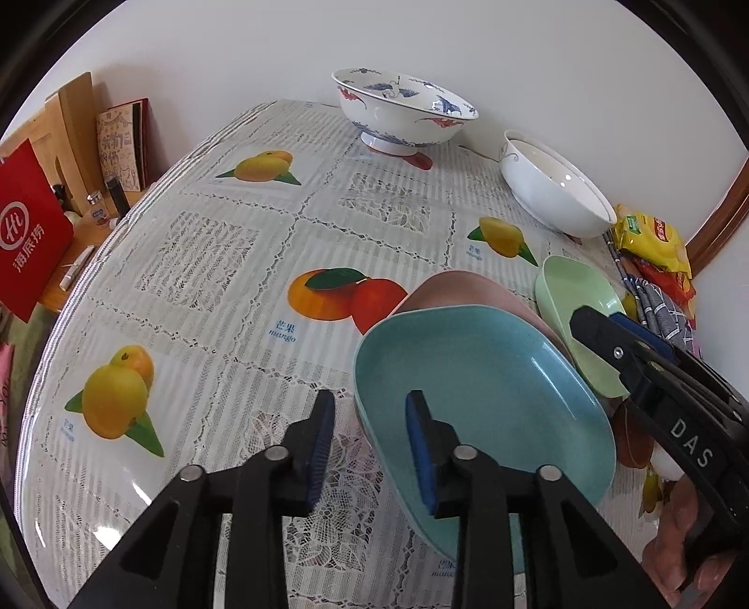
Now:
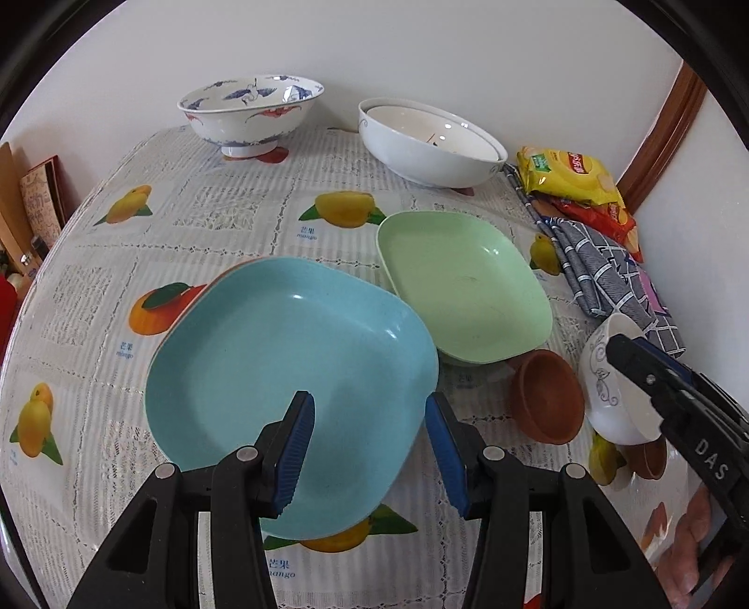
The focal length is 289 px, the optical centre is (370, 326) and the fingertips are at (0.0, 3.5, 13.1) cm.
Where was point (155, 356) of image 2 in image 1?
[357, 350]
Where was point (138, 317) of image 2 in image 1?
[300, 296]
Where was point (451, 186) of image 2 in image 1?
[570, 233]
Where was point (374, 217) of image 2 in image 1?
[523, 251]
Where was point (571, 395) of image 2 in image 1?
[647, 436]
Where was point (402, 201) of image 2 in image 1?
[542, 241]
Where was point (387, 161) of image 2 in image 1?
[527, 198]
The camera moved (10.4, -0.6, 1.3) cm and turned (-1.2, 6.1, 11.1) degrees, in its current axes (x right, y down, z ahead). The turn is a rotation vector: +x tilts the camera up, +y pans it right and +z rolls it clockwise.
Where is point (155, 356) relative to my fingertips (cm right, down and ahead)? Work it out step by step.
In image 1: (357, 350)
Lens distortion: too large to triangulate
Depth by eye: about 12.4 cm
Right of the camera: about -11.6 cm
Down from the camera: about 1.6 cm
From the fingertips = (right, down, depth) - fingertips = (-11.6, 1.6, 12.4) - (0.0, 3.5, 13.1) = (-11.6, -1.9, -0.7) cm
Is that point where the fingertips would close? no
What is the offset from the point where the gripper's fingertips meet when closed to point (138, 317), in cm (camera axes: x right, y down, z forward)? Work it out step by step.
In image 1: (300, 296)
Lens distortion: too large to triangulate
Depth by eye: about 16.2 cm
Right of the camera: about -17.1 cm
Down from the camera: about -0.7 cm
From the fingertips = (right, down, depth) - fingertips = (-17.1, -0.7, 16.2) - (0.0, 3.5, 13.1) = (-17.1, -4.2, 3.1) cm
Is that point where the fingertips would close? no
